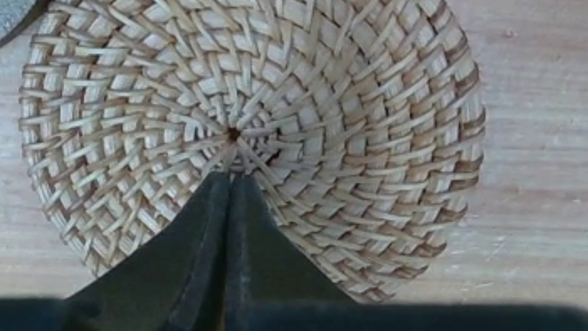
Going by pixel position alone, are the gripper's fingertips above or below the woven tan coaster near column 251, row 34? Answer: below
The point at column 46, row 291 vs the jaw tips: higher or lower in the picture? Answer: lower
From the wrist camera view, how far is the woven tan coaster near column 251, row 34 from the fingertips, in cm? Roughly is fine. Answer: 4
